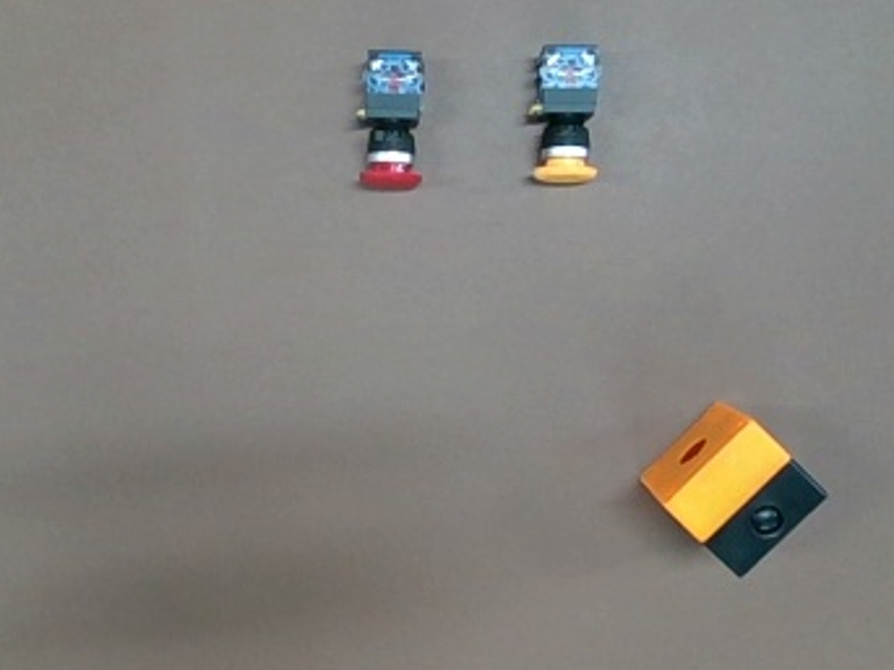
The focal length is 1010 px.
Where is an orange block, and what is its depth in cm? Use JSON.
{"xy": [725, 454], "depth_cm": 58.2}
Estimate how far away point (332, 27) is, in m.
0.625
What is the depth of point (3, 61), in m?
0.637
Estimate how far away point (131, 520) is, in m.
0.681
